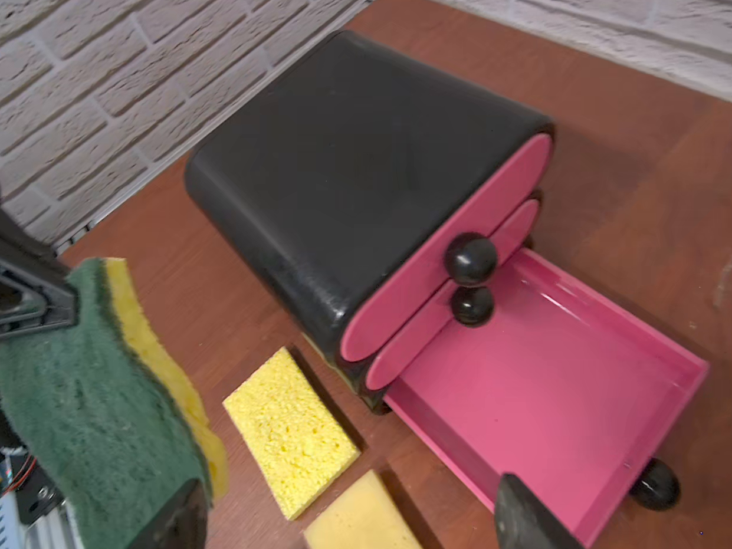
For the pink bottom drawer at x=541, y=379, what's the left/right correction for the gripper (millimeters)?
right 155 millimeters

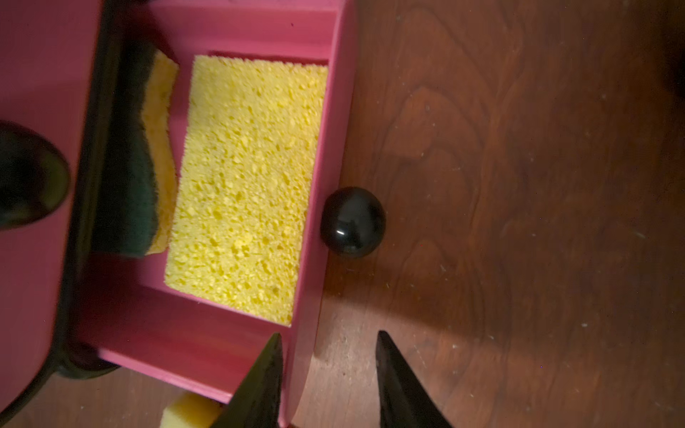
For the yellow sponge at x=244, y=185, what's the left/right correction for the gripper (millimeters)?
left 45 millimeters

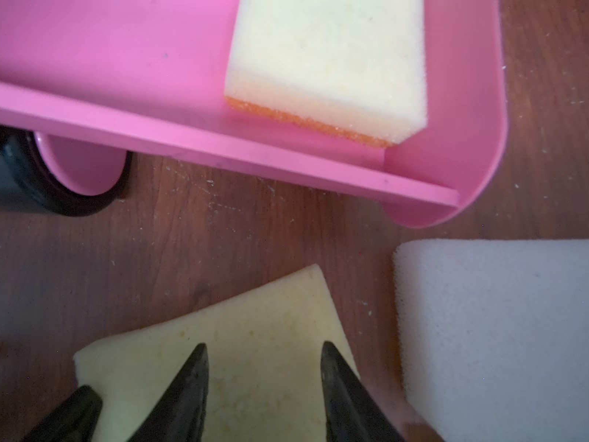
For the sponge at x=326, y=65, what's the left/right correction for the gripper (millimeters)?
right 20 millimeters

